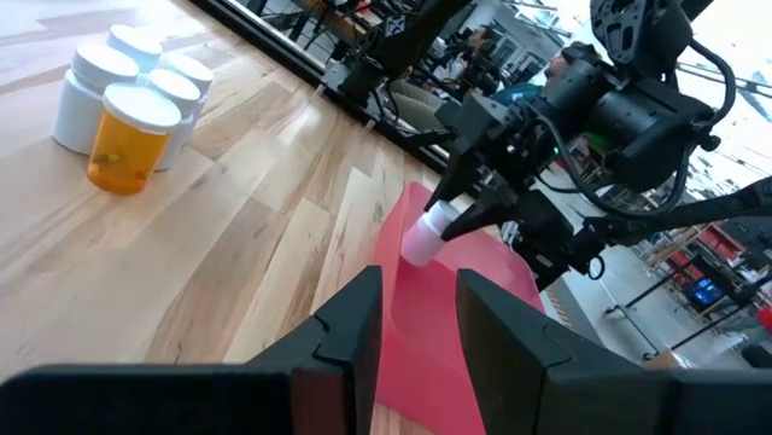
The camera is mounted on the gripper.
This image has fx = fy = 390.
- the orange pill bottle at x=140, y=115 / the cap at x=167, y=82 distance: 5 cm
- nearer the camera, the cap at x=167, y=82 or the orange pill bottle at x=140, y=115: The orange pill bottle
